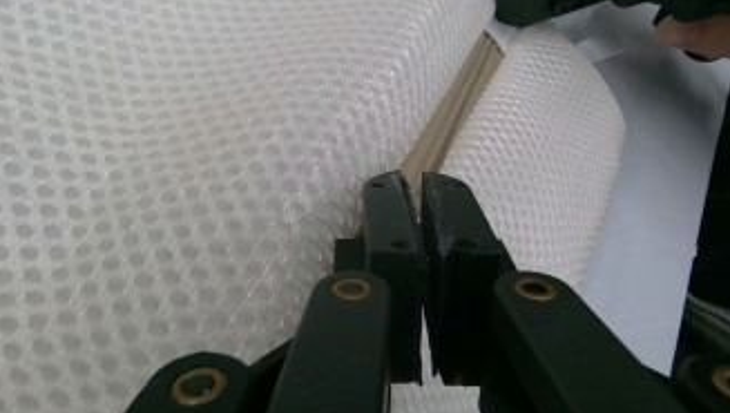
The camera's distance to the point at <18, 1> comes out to 0.106 metres.
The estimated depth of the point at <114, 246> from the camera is 0.089 metres.
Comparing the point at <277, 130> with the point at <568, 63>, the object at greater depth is the point at <568, 63>.
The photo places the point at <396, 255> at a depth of 0.078 metres.
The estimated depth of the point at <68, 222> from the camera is 0.097 metres.
